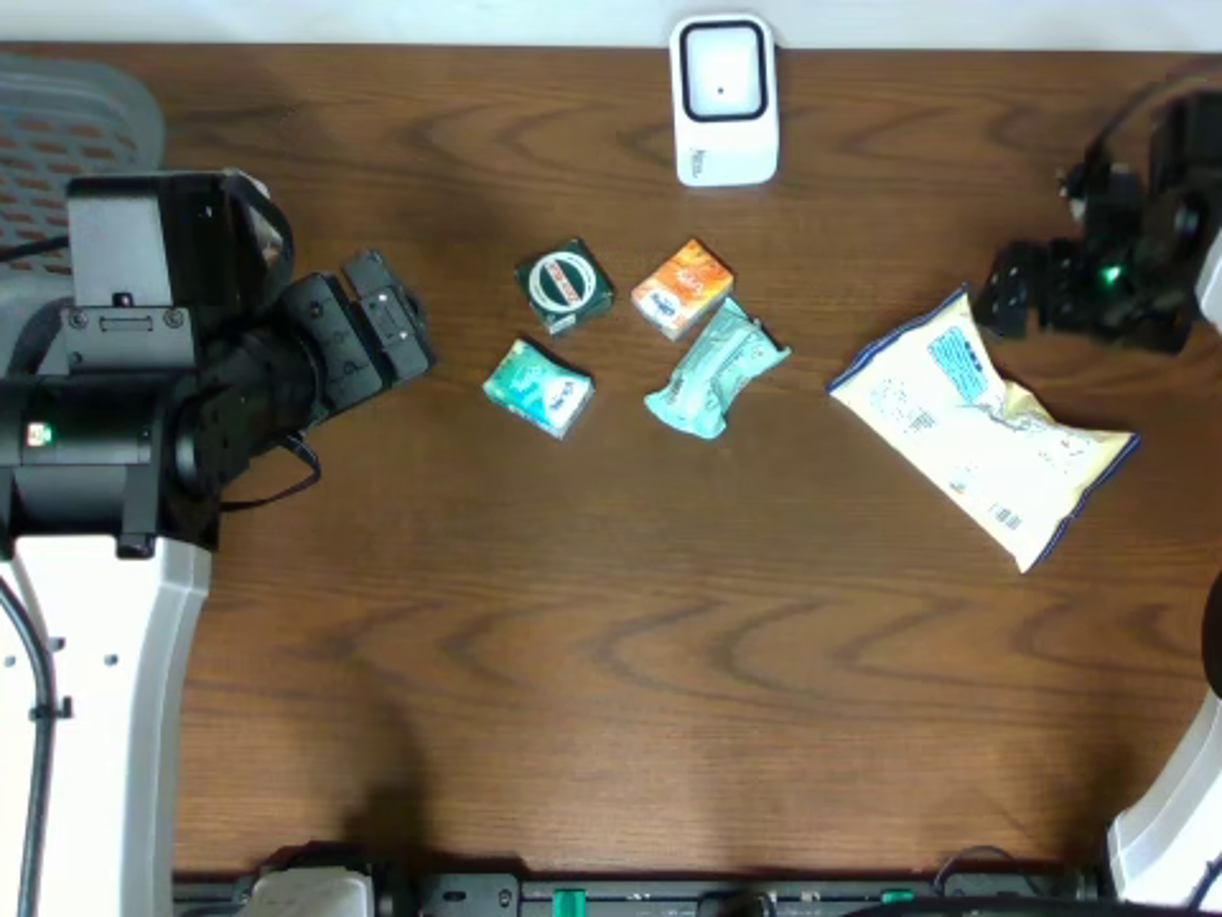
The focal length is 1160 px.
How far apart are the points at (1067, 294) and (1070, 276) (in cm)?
1.3
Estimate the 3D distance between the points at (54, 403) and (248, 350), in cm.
11.6
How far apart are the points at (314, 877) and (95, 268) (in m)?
0.39
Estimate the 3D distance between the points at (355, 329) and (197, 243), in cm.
11.0
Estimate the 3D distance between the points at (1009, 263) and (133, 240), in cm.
57.3
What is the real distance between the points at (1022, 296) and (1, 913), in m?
0.68
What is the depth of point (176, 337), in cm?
45.6
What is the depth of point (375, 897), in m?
0.68
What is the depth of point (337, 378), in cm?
58.0
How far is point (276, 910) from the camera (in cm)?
60.9
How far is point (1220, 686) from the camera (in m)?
0.54
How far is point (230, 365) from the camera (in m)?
0.50
